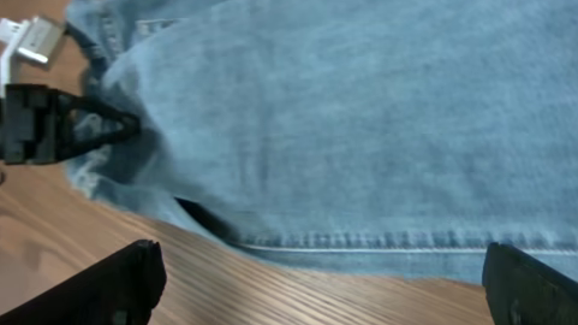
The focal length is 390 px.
The side-to-side move that centers the gripper on the jeans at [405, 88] is 5.1 cm right.
Counting only the direction the gripper points, the jeans are ahead of the jaw tips by 16.1 cm.
